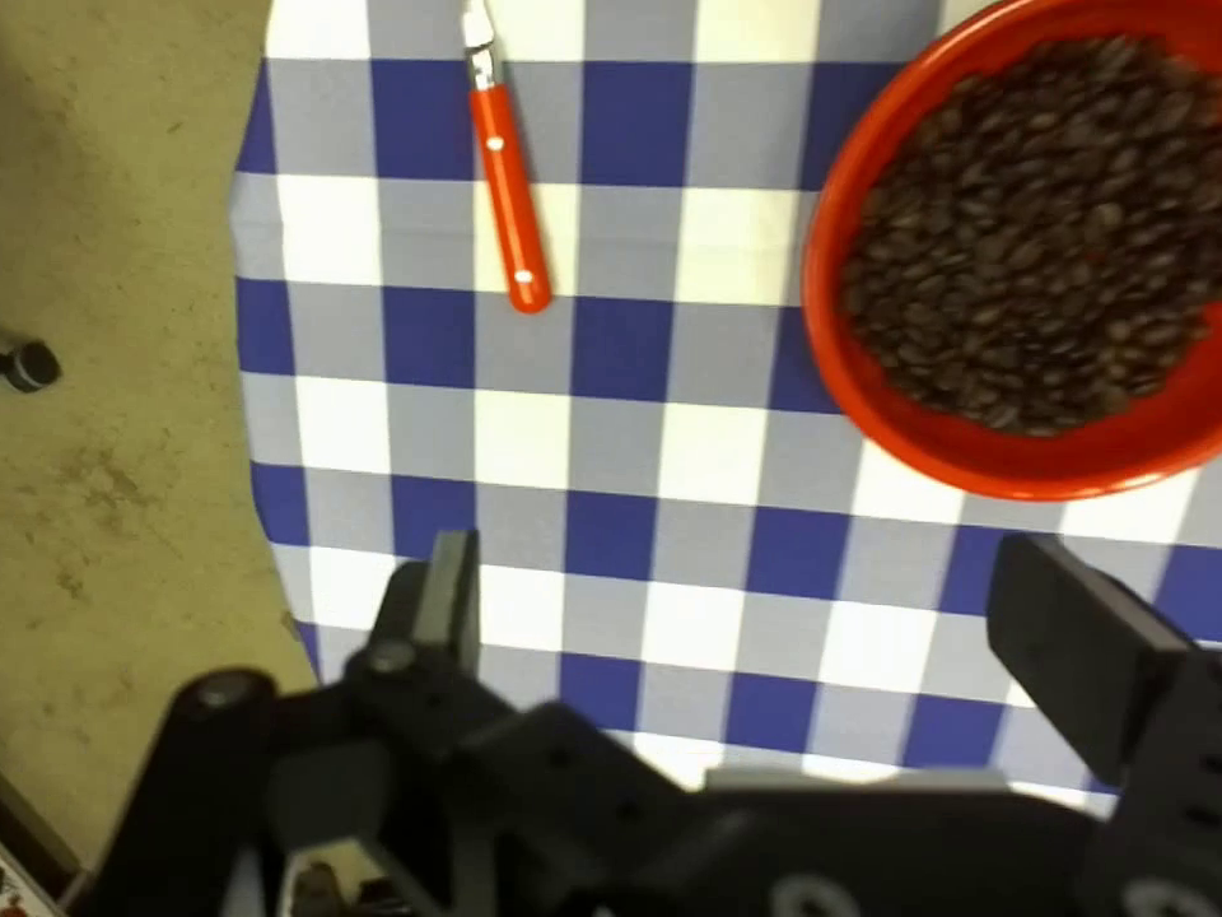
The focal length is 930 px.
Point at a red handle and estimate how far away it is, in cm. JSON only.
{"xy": [489, 99], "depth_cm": 33.6}
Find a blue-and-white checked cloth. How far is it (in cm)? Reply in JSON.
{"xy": [733, 568], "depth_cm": 41.3}
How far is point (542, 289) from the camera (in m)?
0.367
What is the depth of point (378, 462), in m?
0.425
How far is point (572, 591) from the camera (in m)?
0.434
